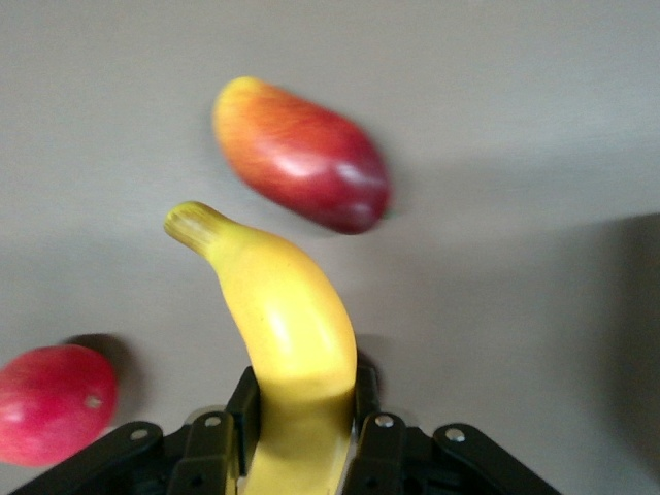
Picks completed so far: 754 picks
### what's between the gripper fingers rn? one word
Banana

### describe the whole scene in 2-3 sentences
A black gripper reaches in from the bottom of the frame, with a yellow fruit upright between its fingers. A red-and-yellow fruit lies further up on a plain grey surface, and a pinkish-red round one is cut off at the left edge. There's a dark shadowy area at the right, and the image is a bit blurry.

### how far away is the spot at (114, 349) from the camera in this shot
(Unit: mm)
300

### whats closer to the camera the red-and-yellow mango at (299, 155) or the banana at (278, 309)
banana

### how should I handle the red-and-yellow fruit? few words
Gentle grip around the middle

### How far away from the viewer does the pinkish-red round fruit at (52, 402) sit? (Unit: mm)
242

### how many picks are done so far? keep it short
754 picks

